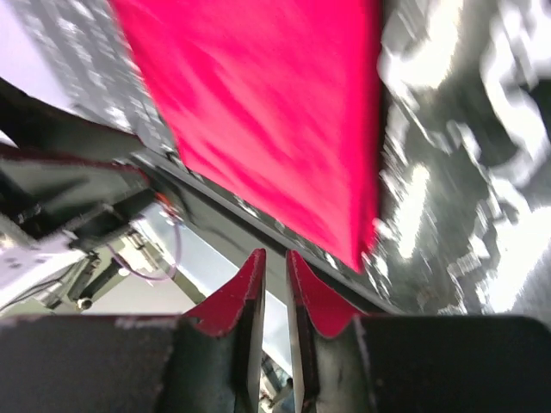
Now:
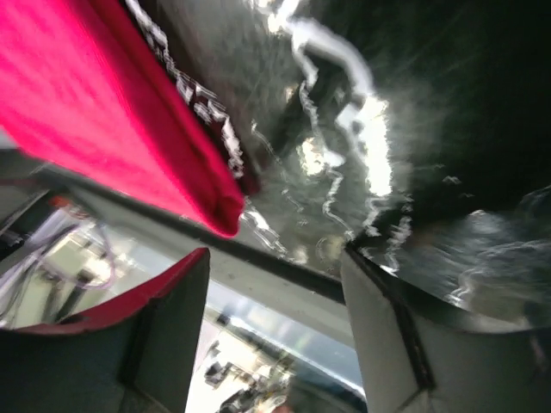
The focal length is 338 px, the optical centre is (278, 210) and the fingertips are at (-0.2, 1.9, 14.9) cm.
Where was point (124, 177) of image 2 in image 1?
[282, 209]
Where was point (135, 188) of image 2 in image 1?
[287, 217]
